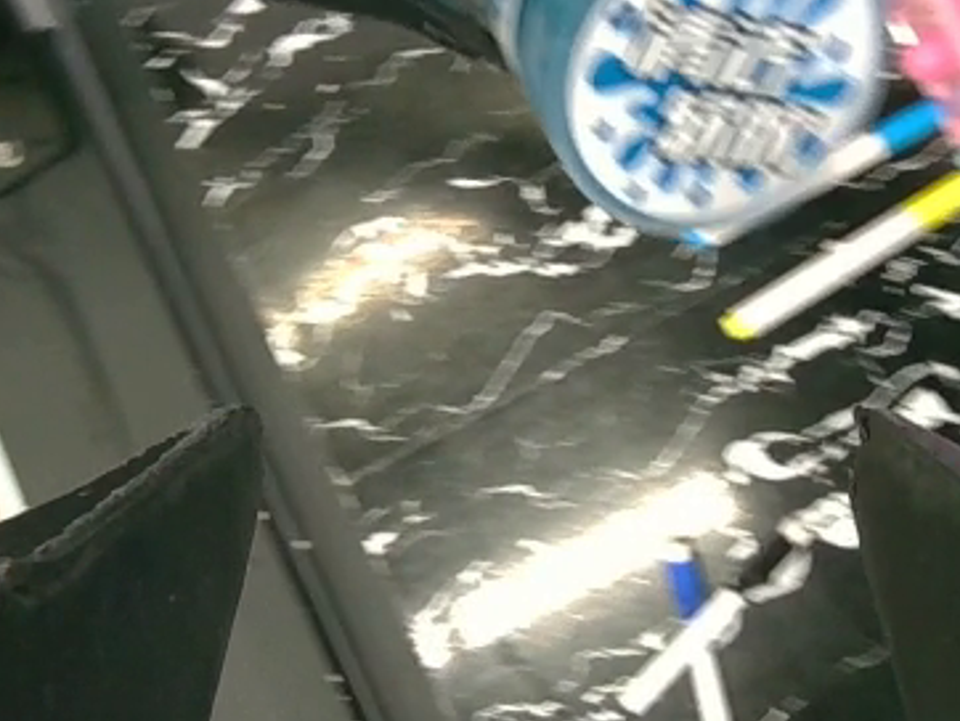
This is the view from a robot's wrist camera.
how far ahead along the gripper direction is the white label near (725, 62)
Use cm. Roughly is fine. Digits only. 7
Is the blue-capped marker near (913, 125) positioned less than 18 cm from the arm's fingertips? Answer yes or no. No.
Looking at the gripper, is the white label near (725, 62) off to its left or its right? right
